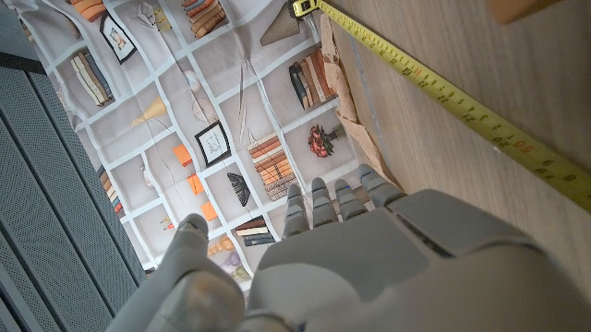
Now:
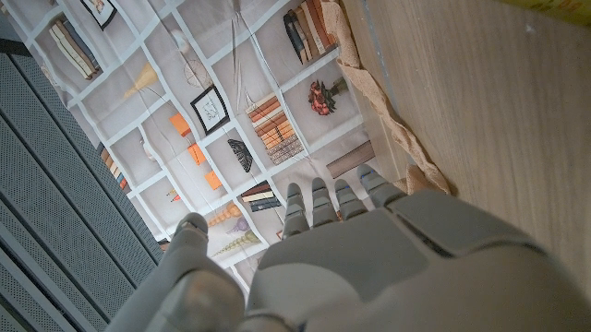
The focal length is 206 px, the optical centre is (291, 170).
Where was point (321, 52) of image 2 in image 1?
[322, 100]
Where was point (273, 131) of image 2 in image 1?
[272, 168]
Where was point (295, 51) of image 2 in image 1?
[298, 97]
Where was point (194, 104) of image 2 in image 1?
[198, 137]
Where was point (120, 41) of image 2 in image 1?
[135, 76]
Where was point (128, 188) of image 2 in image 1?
[123, 213]
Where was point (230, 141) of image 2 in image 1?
[229, 175]
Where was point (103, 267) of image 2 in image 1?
[83, 292]
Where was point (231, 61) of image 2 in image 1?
[237, 101]
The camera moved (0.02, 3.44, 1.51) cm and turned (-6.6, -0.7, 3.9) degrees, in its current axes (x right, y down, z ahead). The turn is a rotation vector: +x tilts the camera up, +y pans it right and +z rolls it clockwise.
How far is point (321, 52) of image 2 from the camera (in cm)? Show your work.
Same point in image 1: (322, 100)
Lens distortion: small, but non-square pixels can throw off triangulation
Depth: about 57.3 cm
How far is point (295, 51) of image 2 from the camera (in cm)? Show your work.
Same point in image 1: (298, 97)
Lens distortion: small, but non-square pixels can throw off triangulation
Depth: about 57.6 cm
